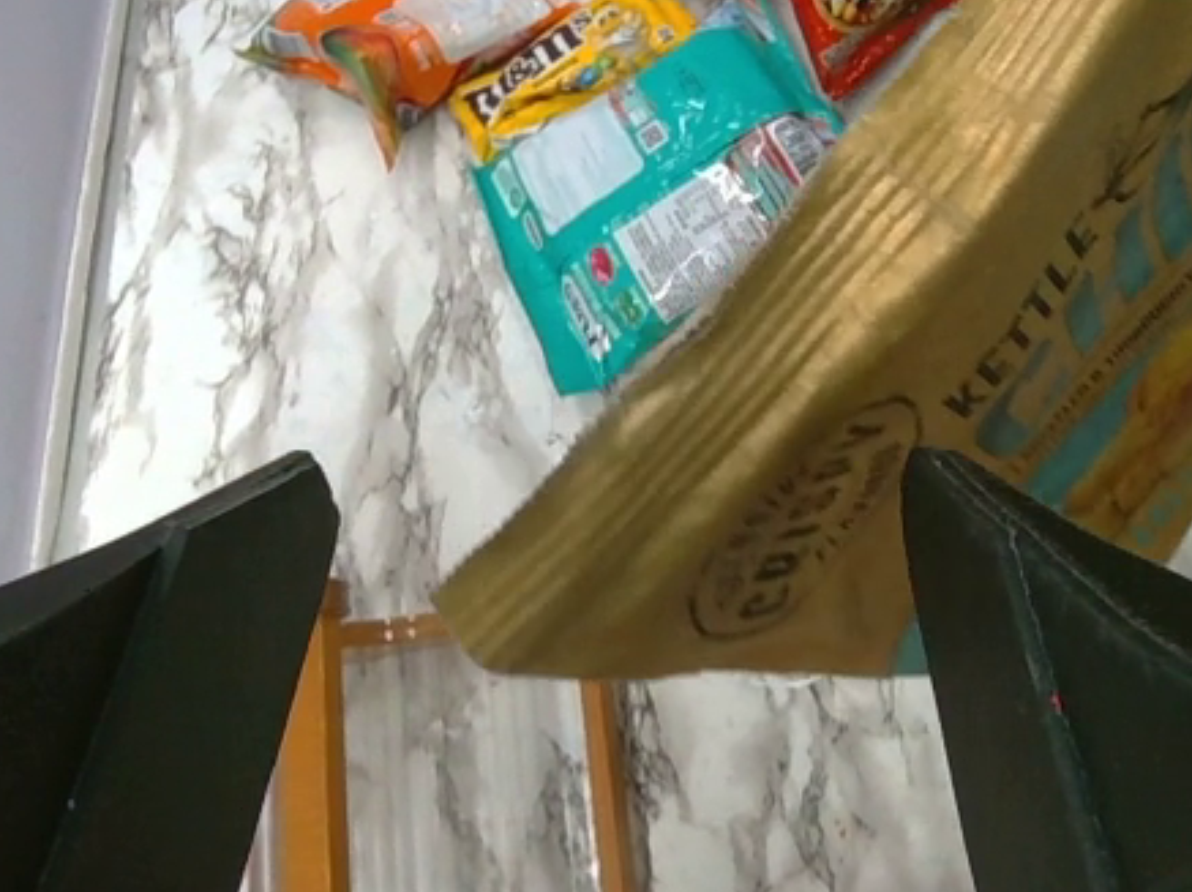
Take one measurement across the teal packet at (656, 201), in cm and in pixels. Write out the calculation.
Real size ≈ 16.4 cm
Edge pixels: (520, 290), (819, 96)
Size in pixels = √((819 − 520)² + (290 − 96)²) = 356 px
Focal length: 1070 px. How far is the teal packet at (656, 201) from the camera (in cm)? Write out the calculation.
Depth = focal length × real size ÷ size in pixels = 1070 × 16.4 ÷ 356 = 49.3 cm
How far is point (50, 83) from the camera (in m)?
0.654
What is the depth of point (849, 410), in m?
0.128
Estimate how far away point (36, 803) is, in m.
0.079
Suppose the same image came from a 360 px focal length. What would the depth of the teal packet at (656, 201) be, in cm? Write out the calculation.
Depth = focal length × real size ÷ size in pixels = 360 × 16.4 ÷ 356 = 16.6 cm
